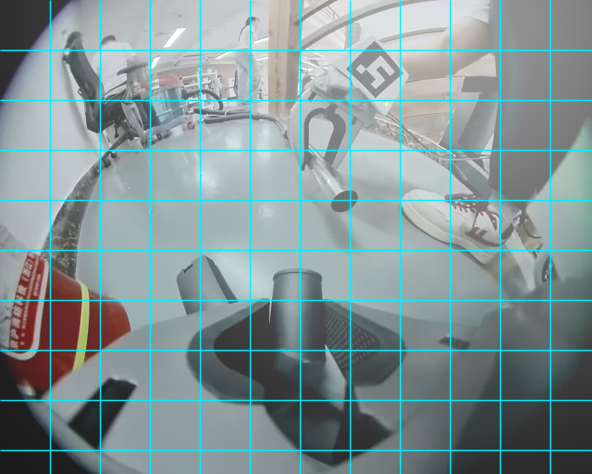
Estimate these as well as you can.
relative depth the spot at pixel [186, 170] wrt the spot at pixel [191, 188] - 53 mm
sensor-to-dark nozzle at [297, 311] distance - 90 mm
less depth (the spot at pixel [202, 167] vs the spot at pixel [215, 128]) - the spot at pixel [202, 167]
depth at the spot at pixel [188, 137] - 567 mm
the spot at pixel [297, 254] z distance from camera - 179 mm
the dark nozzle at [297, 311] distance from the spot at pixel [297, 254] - 93 mm
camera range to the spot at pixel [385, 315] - 60 mm
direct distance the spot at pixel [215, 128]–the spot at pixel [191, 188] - 717 mm
